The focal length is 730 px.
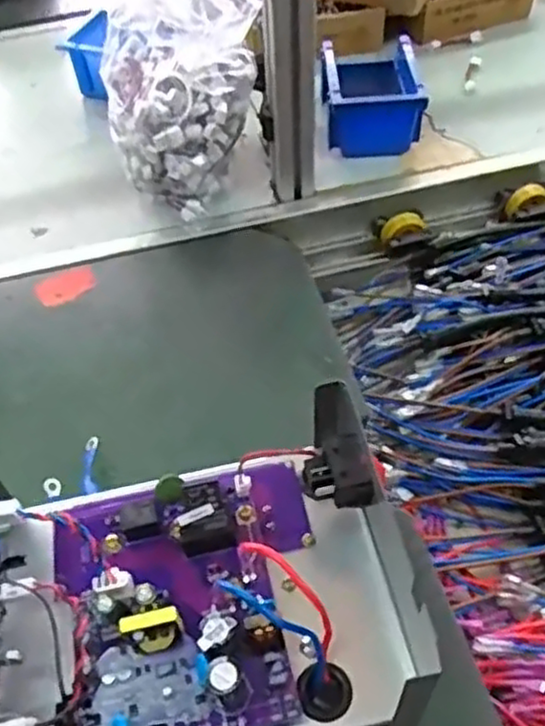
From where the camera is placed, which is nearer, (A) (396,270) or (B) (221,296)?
(B) (221,296)

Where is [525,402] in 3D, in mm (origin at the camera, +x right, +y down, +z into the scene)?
(225, 35, 653)

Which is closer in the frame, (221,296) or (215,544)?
(215,544)

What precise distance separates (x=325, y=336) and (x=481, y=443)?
0.165m

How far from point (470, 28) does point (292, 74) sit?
427mm

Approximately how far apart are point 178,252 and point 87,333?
0.127 m

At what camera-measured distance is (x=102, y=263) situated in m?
0.740

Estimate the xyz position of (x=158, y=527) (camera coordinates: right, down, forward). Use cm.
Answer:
(-6.0, 8.7, 38.1)

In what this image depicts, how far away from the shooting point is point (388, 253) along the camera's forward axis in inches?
30.14

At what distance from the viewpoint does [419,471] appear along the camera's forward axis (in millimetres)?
635

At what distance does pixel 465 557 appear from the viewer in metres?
0.586

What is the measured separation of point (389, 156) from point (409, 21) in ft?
0.789

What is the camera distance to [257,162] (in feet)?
2.791

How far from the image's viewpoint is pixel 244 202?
0.783 m

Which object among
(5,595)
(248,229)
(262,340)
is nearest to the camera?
(5,595)

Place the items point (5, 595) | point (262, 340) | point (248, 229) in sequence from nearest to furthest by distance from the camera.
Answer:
1. point (5, 595)
2. point (262, 340)
3. point (248, 229)

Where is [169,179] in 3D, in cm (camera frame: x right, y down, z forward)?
(-10.6, -18.9, 74.6)

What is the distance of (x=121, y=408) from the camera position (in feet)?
2.105

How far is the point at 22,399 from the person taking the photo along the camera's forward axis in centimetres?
63.4

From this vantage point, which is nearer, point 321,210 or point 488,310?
point 488,310

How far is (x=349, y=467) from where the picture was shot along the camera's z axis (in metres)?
0.353

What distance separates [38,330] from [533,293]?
47.5cm

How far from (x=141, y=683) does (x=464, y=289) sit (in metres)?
0.511
